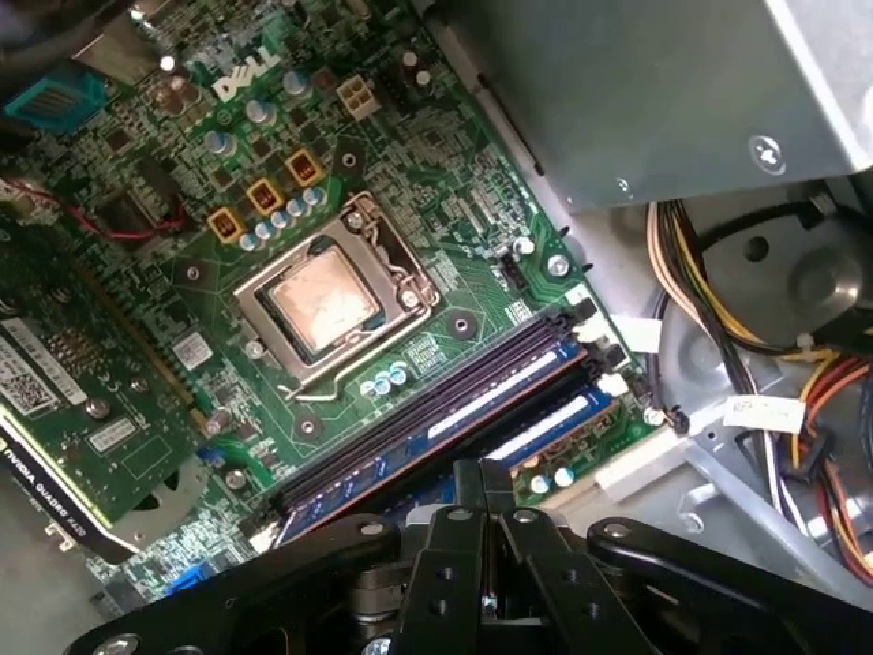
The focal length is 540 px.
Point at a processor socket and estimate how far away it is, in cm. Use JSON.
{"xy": [341, 296], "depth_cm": 20.4}
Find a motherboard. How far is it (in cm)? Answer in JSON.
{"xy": [289, 276], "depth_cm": 20.4}
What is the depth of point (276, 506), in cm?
21.7
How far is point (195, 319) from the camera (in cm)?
21.2
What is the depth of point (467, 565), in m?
0.09
